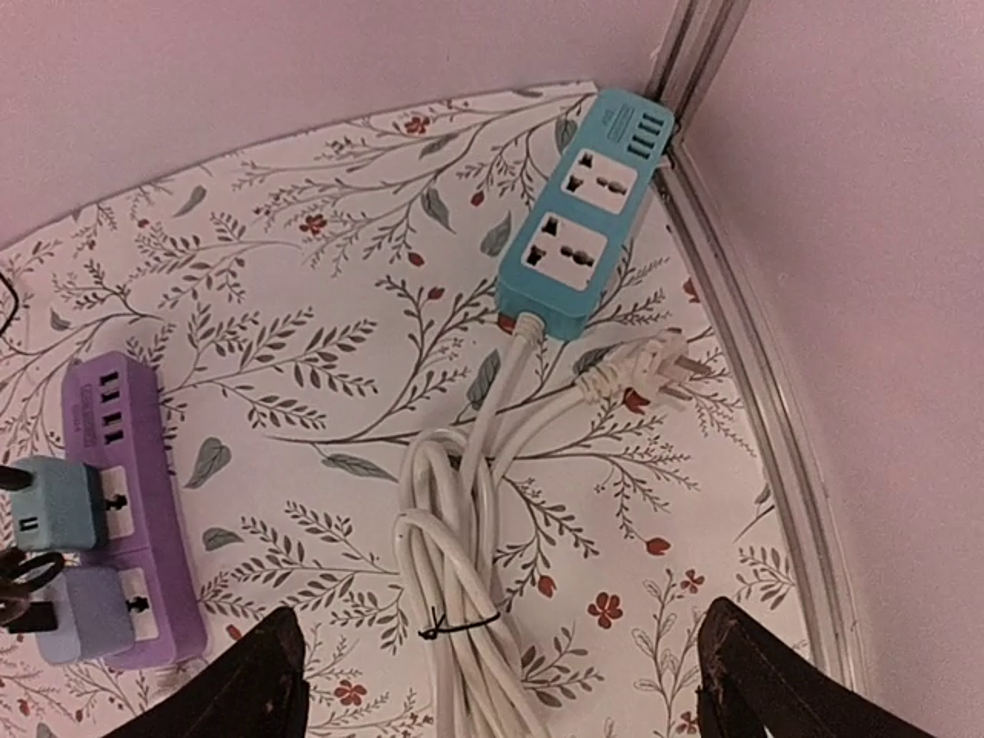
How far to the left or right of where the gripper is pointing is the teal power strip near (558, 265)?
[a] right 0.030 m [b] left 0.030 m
[a]
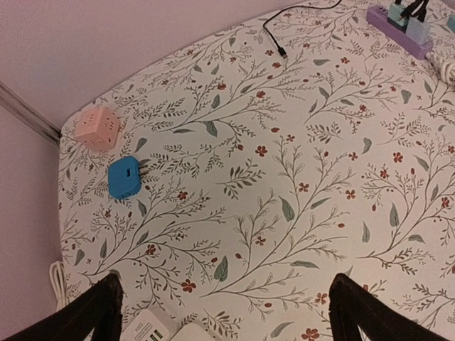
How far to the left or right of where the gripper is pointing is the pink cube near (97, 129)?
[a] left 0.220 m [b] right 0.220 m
[a]
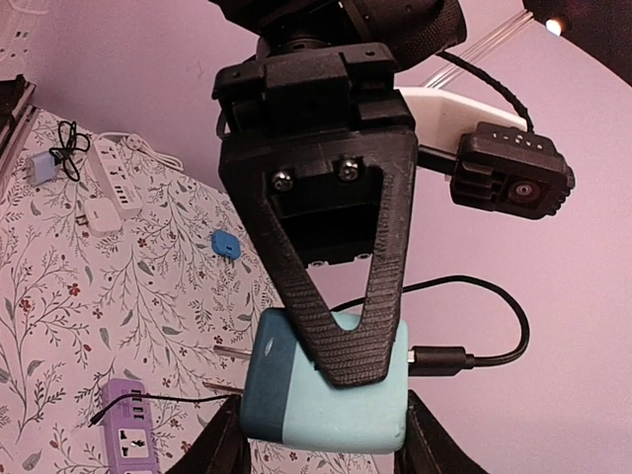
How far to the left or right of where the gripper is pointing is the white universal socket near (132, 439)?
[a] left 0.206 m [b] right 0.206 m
[a]
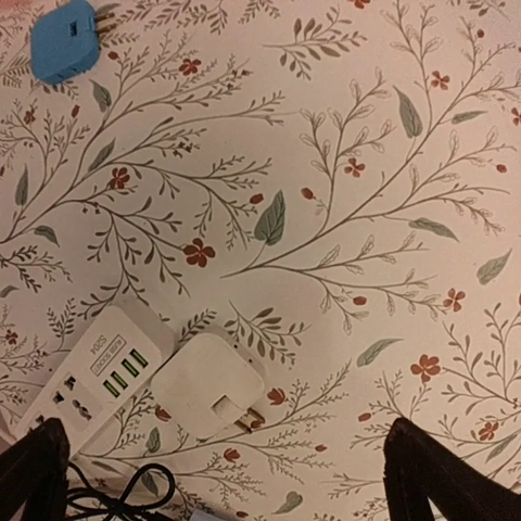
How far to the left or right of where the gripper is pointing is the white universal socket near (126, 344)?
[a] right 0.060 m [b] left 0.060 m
[b]
